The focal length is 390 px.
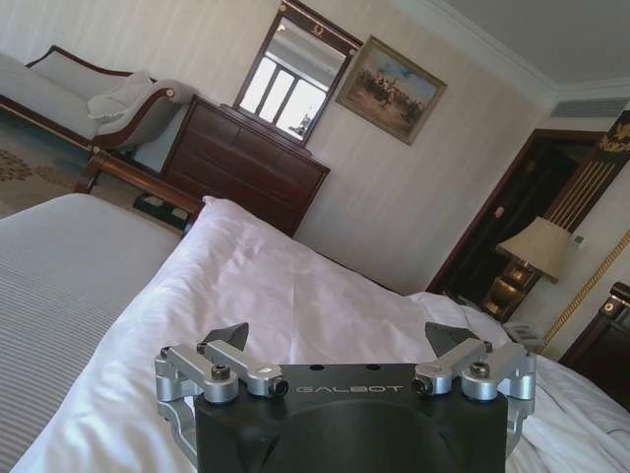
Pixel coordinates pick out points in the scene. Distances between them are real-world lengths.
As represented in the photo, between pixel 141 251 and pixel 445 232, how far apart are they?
315.7 centimetres

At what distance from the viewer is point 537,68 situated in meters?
3.363

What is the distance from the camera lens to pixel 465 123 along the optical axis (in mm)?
3538

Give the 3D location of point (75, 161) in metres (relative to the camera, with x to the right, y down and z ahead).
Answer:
(-1.770, -0.593, 2.813)

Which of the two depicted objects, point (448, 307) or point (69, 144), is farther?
point (69, 144)

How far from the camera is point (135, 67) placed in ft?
10.400

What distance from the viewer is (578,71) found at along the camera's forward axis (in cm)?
305.9

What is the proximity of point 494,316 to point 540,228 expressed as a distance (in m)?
0.654

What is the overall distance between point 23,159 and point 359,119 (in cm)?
252.9

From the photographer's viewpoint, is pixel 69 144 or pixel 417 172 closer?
pixel 69 144

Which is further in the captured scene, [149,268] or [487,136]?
[487,136]

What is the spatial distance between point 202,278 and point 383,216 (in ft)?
9.619

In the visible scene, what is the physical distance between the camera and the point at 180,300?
0.839 metres

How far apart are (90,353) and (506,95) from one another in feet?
12.468

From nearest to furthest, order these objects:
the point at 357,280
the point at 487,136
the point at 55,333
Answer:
the point at 55,333
the point at 357,280
the point at 487,136

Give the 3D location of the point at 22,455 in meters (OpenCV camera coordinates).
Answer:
(-0.438, 0.317, 0.572)

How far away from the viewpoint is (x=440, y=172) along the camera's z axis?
3.659m

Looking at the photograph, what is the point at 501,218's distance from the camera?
367.1 cm

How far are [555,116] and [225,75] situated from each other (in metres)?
2.884

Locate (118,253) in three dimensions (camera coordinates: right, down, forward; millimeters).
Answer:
(-616, 36, 1197)

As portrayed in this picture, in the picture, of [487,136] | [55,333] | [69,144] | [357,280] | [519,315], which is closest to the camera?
[55,333]

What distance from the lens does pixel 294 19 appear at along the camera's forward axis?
3.107 metres

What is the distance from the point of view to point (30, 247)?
3.277ft
